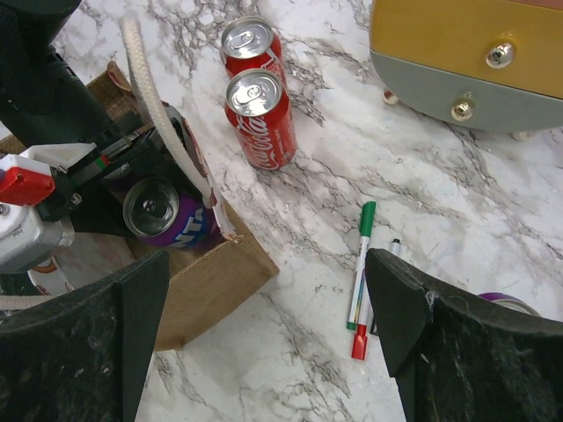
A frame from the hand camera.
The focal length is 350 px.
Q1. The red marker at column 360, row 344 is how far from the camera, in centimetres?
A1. 34.6

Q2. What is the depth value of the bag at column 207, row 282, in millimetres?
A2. 277

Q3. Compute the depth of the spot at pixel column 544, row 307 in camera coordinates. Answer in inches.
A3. 13.6

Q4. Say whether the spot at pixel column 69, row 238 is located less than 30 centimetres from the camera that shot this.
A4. Yes

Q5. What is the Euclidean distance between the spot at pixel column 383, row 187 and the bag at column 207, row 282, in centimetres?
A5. 23.4

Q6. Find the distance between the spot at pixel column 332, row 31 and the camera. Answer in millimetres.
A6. 480

